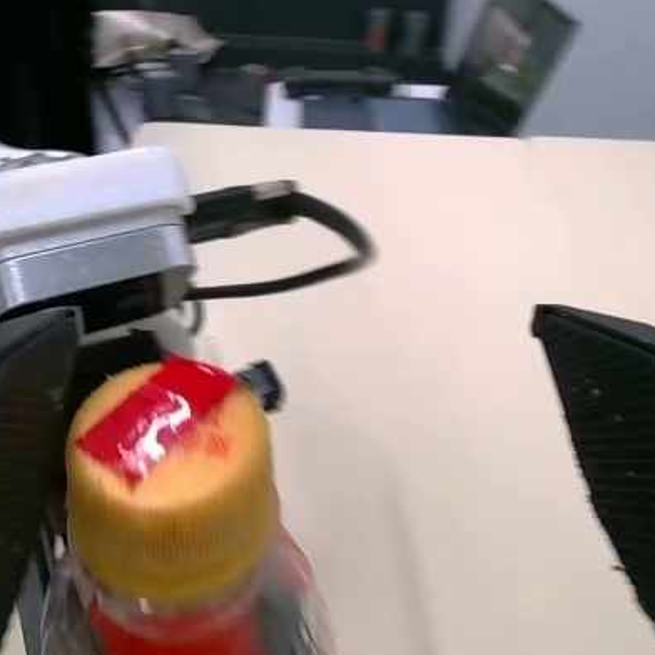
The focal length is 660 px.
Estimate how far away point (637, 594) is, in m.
0.076
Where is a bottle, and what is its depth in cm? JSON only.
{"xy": [181, 572], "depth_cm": 8.3}
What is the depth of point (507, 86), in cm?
93.9
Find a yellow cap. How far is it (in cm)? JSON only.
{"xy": [181, 535], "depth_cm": 8.1}
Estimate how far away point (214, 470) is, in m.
0.085
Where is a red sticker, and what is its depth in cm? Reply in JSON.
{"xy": [144, 426], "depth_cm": 8.9}
